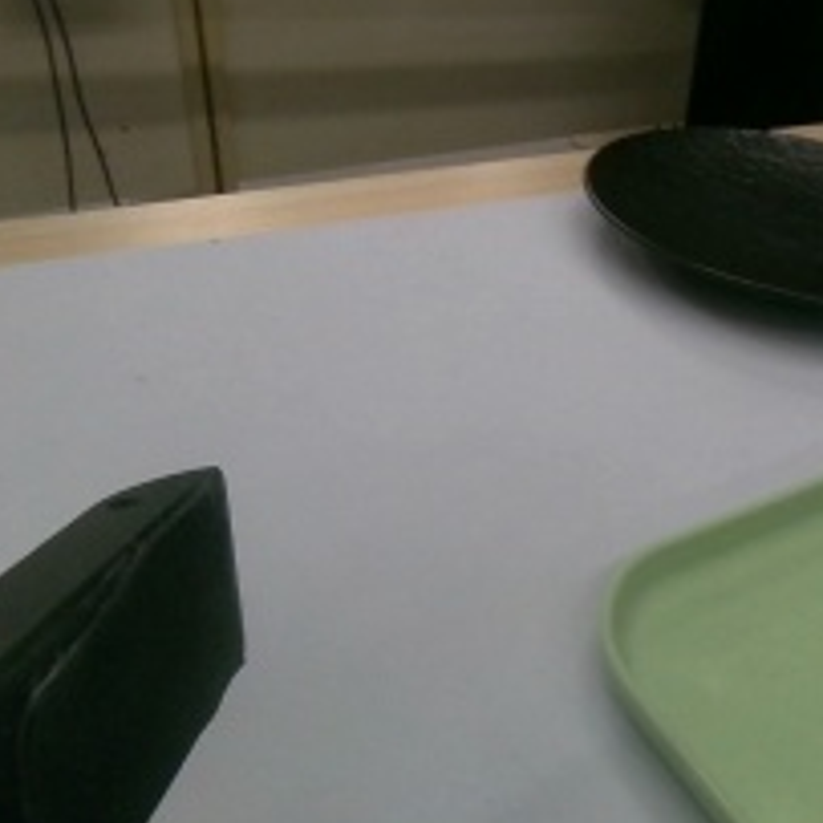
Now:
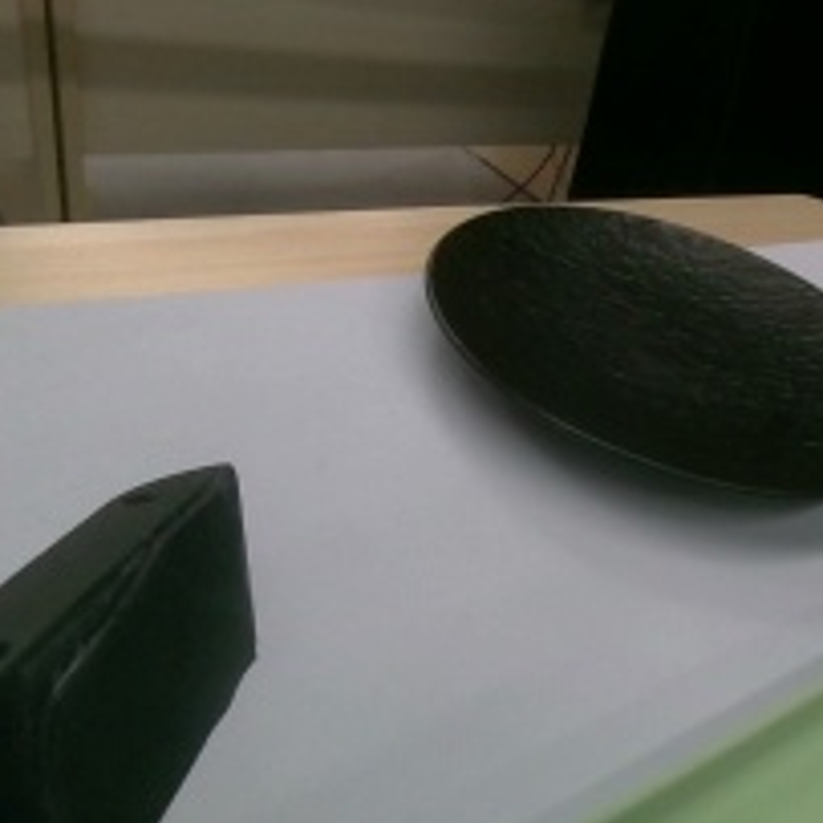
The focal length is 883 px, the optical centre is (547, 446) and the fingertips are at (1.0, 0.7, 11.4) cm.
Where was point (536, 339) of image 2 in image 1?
[679, 224]
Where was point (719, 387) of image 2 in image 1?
out of view
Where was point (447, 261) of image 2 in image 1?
[599, 173]
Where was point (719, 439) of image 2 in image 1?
out of view
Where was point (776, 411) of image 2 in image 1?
out of view
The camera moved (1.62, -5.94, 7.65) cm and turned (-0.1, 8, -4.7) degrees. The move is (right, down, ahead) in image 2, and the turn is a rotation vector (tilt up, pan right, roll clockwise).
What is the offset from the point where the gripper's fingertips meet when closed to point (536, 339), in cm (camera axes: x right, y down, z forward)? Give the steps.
Match in image 1: (679, 224)
Lens distortion: small
Corrected for the turn = (679, 224) rotated by (0.1, -8, 4.7) degrees = (572, 232)
Disparity in y = 232 - 339 = -107 px
Pixels from centre = 232 - 446 = -214 px
Depth = (focal length · move down - pixels from centre · move ahead) / disparity = (883 · (-5.94) - (-214) · 7.65) / (-107) = (-5245.02 - (-1637.1)) / (-107) = -3607.92 / (-107) = 33.7 cm
Right of the camera = (x - centre x) · depth / focal length = (536 - 547) · 33.7 / 883 = -0.4 cm
Down from the camera = (y - centre y) · depth / focal length = (339 - 446) · 33.7 / 883 = -4.1 cm
Offset = (right, down, depth) - fingertips = (-0.4, -4.1, 33.7) - (1.0, 0.7, 11.4) = (-1.4, -4.8, 22.3) cm
Is that point where the fingertips would close? no
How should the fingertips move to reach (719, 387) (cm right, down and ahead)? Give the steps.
Match in image 1: out of view, so can't triangulate
Depth ≈ 35.7 cm
Right of the camera = (x - centre x) · depth / focal length = (719 - 547) · 35.7 / 883 = 7.0 cm
Down from the camera = (y - centre y) · depth / focal length = (387 - 446) · 35.7 / 883 = -2.4 cm
Offset = (right, down, depth) - fingertips = (7.0, -2.4, 35.7) - (1.0, 0.7, 11.4) = (6.0, -3.1, 24.3) cm
Is that point where the fingertips would close? no
